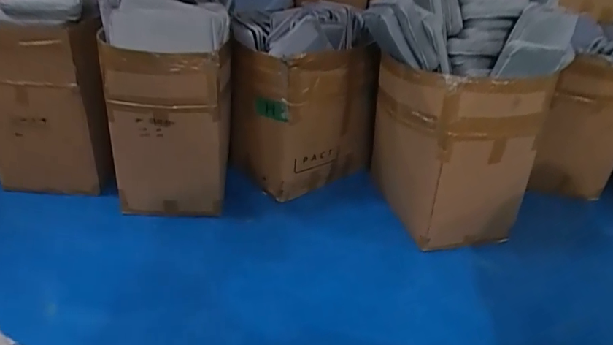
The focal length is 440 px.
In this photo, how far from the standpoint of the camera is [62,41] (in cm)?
132.1

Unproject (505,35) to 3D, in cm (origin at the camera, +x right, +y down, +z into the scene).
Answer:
(65.4, -45.0, 146.1)

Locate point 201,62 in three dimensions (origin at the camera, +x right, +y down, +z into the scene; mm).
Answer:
(-327, -342, 1385)

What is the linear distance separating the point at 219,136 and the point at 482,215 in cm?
102.9

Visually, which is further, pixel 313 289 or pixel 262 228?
pixel 262 228

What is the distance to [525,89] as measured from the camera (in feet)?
4.81

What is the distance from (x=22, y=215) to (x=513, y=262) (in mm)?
1938

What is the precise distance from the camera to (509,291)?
1.54 metres

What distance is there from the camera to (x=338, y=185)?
2.00m

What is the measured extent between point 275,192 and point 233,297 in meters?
0.49

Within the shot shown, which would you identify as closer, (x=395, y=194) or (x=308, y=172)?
(x=395, y=194)

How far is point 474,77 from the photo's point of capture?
1.48 metres

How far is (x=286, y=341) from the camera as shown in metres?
1.44

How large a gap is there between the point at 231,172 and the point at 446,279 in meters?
0.95

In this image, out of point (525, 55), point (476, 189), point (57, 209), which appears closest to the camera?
point (525, 55)

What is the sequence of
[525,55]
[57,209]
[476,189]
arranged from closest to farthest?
[525,55]
[476,189]
[57,209]

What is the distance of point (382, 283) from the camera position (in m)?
1.58

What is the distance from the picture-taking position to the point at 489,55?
1484 mm

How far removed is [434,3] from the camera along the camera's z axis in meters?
1.47

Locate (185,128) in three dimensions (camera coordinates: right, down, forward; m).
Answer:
(-0.425, -0.156, 1.564)

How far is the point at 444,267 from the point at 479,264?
0.14 meters

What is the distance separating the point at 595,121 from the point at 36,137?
221.6cm

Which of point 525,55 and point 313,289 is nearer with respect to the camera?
point 525,55
